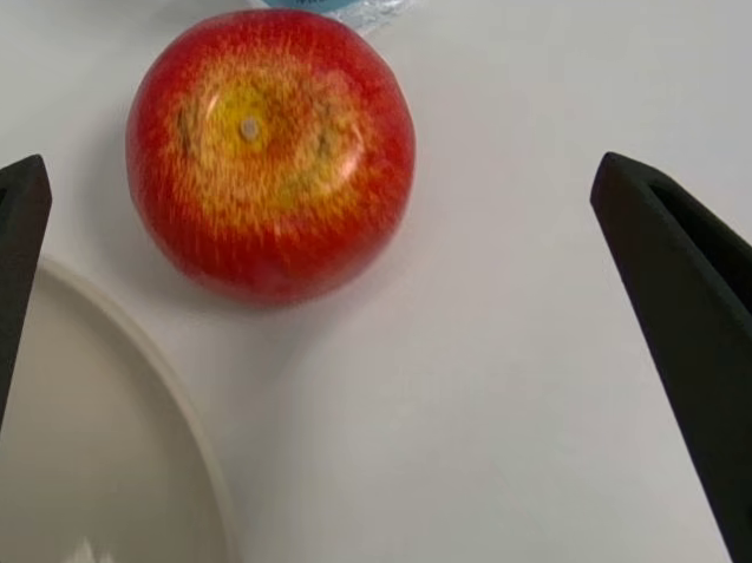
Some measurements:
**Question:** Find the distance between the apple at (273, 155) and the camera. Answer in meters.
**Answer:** About 0.174 m.

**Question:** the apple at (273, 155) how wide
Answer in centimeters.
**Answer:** Best guess: 7.0 cm.

